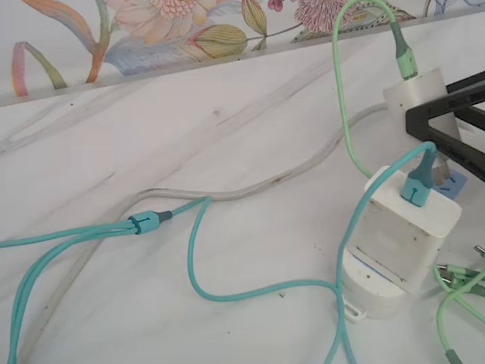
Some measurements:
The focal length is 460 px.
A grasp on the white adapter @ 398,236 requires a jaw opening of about 5.0 centimeters.
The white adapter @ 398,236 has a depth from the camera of 27.2 centimeters.
